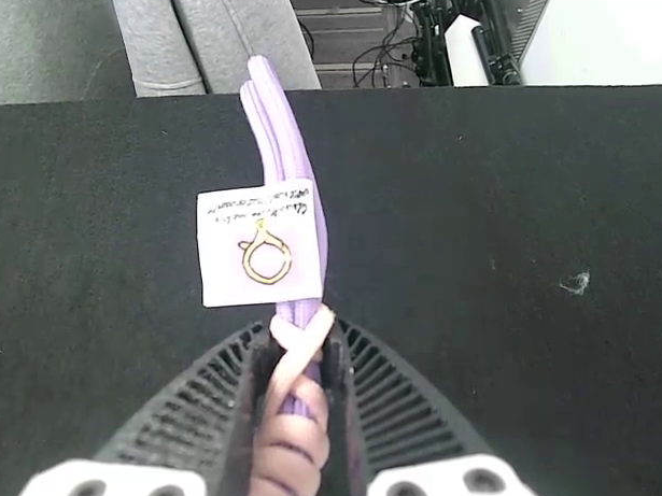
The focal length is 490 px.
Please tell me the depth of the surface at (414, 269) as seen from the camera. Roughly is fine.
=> about 346 mm
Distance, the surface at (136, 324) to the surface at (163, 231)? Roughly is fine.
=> about 71 mm
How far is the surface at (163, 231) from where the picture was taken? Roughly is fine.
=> about 365 mm
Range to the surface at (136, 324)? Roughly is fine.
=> about 339 mm
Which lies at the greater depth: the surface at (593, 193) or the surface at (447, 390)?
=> the surface at (593, 193)
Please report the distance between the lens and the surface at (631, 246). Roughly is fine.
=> about 346 mm
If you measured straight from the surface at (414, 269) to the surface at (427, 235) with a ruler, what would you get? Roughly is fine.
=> about 29 mm
